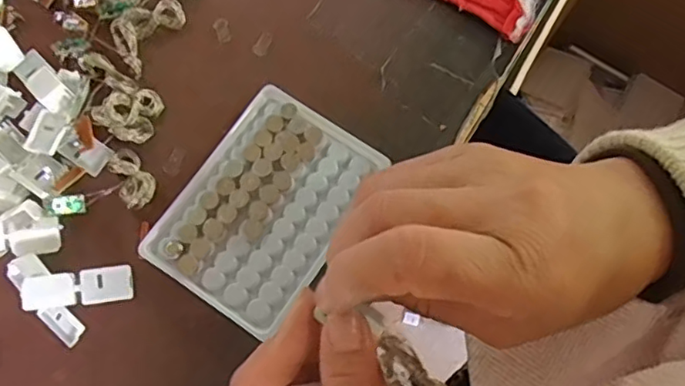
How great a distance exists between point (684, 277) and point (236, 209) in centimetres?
22.9

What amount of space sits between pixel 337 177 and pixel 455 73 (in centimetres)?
10.5

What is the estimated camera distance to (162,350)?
0.332 metres

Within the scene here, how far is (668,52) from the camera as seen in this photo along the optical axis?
1021mm

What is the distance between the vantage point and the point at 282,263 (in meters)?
0.342

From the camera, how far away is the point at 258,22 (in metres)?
0.390

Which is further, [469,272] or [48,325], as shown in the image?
[48,325]

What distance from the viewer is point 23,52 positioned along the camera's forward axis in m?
0.372

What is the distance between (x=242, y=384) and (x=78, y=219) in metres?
0.180

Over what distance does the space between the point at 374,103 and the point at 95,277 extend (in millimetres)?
196

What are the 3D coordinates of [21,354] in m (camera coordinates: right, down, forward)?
(-0.178, 0.090, 0.328)

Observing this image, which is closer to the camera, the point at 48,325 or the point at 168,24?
the point at 48,325

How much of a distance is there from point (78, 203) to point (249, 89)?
0.123 m

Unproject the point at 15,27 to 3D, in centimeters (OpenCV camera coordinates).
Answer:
(-21.0, -10.6, 38.0)

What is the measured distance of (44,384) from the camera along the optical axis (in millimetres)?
323

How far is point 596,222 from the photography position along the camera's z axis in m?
0.203

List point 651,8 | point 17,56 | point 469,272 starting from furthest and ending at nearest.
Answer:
point 651,8 → point 17,56 → point 469,272

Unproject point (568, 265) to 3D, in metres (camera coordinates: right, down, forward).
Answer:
(0.072, 0.023, 0.185)

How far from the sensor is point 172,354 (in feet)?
1.090

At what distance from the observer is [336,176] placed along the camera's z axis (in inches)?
14.02

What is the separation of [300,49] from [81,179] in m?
0.159

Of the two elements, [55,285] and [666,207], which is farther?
[55,285]

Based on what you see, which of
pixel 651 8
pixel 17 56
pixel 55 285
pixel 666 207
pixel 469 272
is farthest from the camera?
pixel 651 8
